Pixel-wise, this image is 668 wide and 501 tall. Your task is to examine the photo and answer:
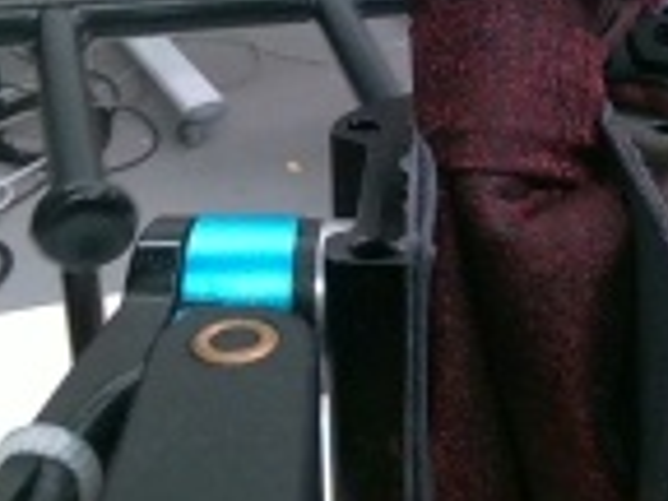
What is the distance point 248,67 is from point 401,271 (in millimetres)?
1736

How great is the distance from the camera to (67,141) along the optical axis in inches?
5.14

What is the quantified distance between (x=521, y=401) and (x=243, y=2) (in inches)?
3.95

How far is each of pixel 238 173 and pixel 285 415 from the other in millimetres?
1483

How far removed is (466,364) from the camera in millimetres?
87

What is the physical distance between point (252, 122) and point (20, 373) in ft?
4.264

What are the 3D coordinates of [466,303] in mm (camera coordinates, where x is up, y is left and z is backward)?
(-5, -12, -88)

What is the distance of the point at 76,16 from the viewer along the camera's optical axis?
6.17 inches

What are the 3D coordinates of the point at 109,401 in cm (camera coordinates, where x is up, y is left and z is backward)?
(-1.0, 1.6, -7.3)

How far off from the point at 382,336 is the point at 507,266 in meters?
0.014

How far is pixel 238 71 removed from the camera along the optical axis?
1764 millimetres

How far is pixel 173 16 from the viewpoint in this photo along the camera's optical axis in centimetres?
16.2

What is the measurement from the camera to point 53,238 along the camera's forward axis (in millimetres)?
123

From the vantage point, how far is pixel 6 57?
1688 mm

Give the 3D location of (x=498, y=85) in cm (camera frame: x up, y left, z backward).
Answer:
(1.3, -1.3, -7.9)

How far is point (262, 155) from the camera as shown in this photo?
1.579m

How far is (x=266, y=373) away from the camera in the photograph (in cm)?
6.8
